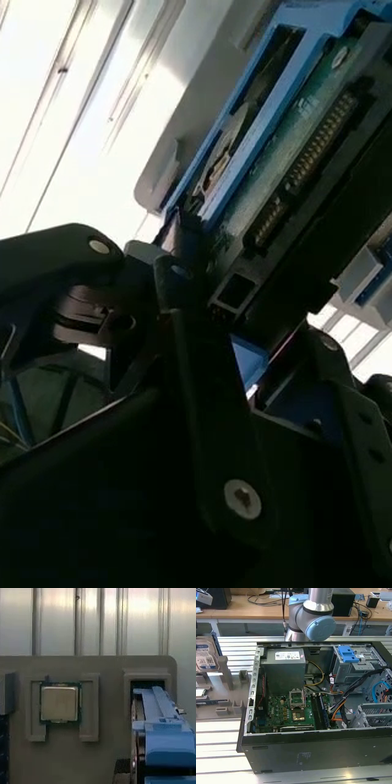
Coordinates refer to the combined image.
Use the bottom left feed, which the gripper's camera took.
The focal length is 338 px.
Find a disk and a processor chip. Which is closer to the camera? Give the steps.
Disk: pixel (165, 775), depth: about 11.5 cm
Processor chip: pixel (59, 702), depth: about 29.5 cm
Compare the depths: 11.5 < 29.5
Closer: disk
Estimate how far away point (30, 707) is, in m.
0.299
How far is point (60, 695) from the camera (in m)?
0.295
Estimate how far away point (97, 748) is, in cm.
30.8
